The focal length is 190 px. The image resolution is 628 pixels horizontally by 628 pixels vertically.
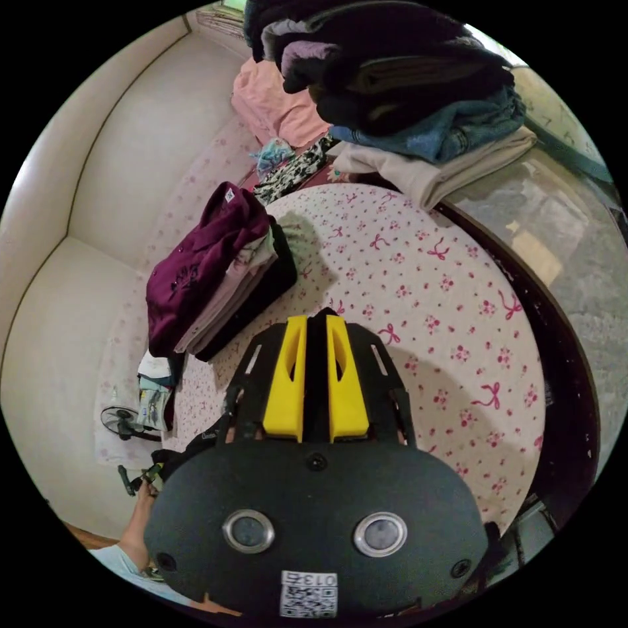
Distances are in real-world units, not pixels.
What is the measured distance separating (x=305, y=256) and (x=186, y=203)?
7.465ft

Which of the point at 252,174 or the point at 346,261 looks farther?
the point at 252,174

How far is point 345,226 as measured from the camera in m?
0.287

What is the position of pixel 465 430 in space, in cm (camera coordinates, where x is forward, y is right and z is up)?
(11.2, 13.6, -10.3)

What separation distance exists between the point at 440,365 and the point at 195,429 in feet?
1.877

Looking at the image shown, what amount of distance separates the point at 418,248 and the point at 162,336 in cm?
43.3

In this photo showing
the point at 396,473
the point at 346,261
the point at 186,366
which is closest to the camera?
the point at 396,473

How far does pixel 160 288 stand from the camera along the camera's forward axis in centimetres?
28.9

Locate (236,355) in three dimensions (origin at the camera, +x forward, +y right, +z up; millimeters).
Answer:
(354, -159, -85)

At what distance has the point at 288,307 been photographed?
30.4 centimetres

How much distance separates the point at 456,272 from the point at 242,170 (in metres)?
2.282

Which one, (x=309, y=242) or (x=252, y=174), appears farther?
(x=252, y=174)

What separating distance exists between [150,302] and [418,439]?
498mm

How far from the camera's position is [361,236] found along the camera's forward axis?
25.9 cm

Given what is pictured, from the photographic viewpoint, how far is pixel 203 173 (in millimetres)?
1460

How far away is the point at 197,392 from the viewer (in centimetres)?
42.5

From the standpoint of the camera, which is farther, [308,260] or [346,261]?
[308,260]

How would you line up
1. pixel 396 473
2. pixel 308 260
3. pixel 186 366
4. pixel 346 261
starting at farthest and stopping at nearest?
pixel 186 366
pixel 308 260
pixel 346 261
pixel 396 473

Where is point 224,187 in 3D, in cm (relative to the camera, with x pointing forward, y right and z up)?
(31.2, -18.8, 26.6)

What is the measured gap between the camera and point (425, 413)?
141mm

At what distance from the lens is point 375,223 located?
252mm

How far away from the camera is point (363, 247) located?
0.251m

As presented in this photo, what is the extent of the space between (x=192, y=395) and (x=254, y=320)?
1.126 feet
